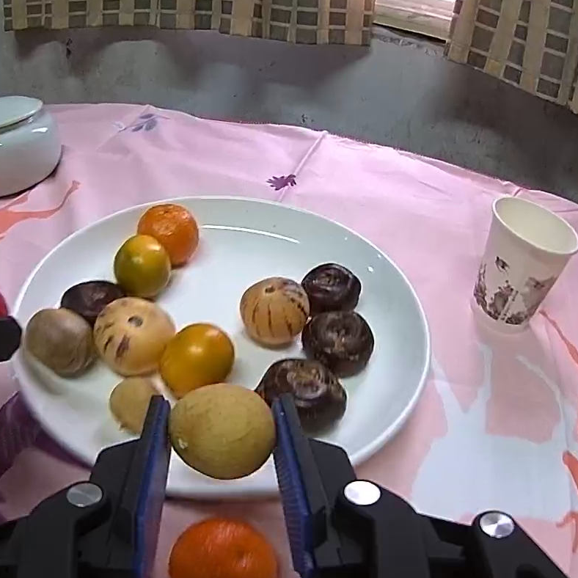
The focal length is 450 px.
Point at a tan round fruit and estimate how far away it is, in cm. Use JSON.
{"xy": [220, 430], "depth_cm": 10.5}
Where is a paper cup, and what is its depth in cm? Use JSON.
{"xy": [542, 231], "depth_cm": 27.2}
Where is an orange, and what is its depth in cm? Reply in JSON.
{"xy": [224, 568], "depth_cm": 15.1}
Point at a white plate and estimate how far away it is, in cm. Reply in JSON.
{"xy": [252, 241], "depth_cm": 34.9}
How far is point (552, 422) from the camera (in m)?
0.22
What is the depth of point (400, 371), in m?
0.24
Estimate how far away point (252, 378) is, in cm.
25.7
